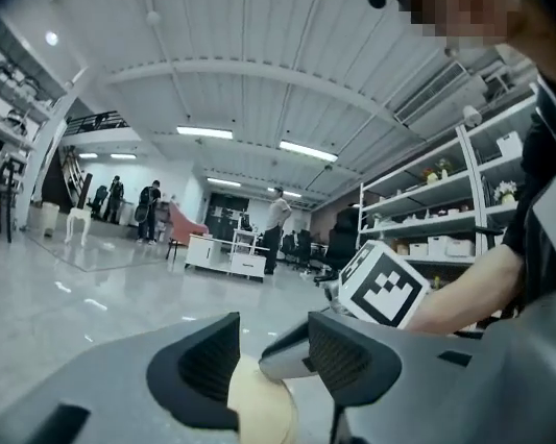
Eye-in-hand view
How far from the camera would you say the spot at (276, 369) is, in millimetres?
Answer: 129 mm
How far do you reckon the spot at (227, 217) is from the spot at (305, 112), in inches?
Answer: 147.1 in
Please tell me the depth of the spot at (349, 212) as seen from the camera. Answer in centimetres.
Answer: 361.8 cm
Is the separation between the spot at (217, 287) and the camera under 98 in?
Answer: Yes
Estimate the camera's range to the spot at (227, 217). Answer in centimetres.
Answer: 502.7 cm
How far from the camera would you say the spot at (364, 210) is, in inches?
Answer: 107.4 in
